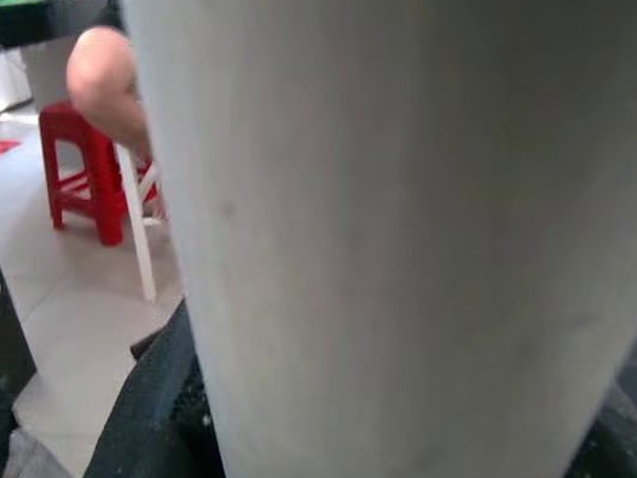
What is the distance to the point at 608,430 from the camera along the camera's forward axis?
67 millimetres

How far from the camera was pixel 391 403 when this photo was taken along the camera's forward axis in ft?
0.19

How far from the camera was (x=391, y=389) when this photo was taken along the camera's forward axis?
0.187 feet

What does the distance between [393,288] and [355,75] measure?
0.02 meters

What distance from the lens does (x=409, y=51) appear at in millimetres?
40

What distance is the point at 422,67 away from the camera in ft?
0.13

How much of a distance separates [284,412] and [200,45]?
4.3 centimetres

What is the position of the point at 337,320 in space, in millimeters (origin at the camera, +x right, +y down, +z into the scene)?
(2, 9, 53)

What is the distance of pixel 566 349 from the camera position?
2.13 inches

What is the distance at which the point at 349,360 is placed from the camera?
0.182ft

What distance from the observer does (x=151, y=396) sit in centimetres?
6.5

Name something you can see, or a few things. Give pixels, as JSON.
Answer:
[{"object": "red plastic stool", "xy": [90, 177]}, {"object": "person", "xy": [109, 73]}]

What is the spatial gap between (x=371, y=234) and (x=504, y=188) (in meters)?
0.01

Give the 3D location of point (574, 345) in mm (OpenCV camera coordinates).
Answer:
(28, 12, 54)
